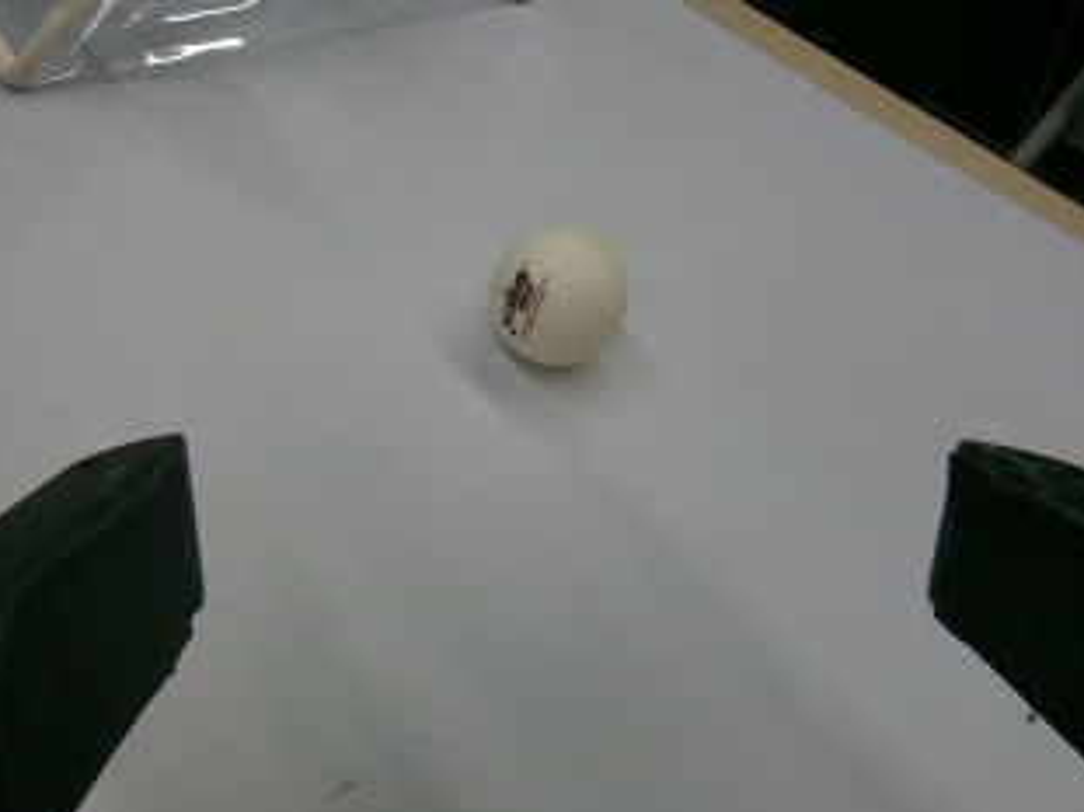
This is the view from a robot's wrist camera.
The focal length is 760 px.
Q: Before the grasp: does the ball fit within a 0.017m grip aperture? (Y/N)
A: N
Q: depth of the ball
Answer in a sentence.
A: The range from the camera to the ball is 0.202m.
